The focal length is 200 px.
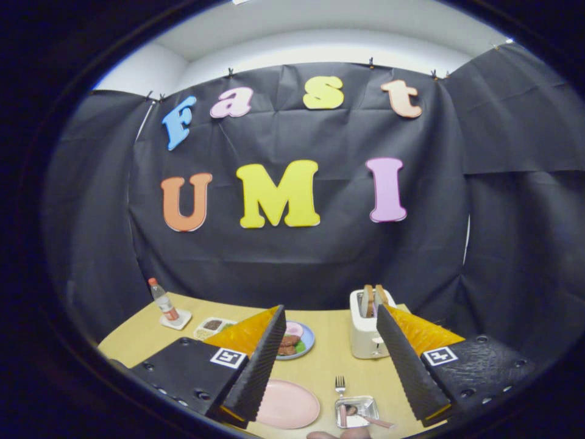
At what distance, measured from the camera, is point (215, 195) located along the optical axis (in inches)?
32.89

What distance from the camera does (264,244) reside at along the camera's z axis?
0.82 metres

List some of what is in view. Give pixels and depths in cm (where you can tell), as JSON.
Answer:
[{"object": "wooden table", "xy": [330, 360], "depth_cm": 40.6}, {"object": "bottle", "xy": [163, 300]}, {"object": "toaster", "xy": [367, 331], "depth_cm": 35.0}]

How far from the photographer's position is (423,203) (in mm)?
716

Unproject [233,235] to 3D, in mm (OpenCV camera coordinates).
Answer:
(-264, 75, 836)

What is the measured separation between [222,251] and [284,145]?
1.953ft

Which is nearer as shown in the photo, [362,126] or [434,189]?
[434,189]

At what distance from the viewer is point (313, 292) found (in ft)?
2.64

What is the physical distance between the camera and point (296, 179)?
796 millimetres

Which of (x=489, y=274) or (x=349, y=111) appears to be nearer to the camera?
(x=489, y=274)

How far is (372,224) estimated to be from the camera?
2.489 feet

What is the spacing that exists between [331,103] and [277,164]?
424mm

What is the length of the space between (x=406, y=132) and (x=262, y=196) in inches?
28.87

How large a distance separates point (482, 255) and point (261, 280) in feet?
3.27

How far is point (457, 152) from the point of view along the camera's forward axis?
62.8 cm

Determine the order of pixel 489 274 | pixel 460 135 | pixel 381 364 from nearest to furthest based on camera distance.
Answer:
pixel 381 364 → pixel 489 274 → pixel 460 135

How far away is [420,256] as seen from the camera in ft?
2.39

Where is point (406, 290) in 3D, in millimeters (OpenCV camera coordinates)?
(517, 390, 753)
